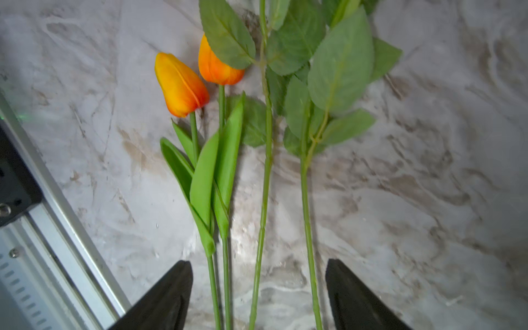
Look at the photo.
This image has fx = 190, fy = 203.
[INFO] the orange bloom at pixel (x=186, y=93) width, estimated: 2.7 centimeters
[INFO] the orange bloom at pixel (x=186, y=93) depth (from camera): 14.0 centimeters
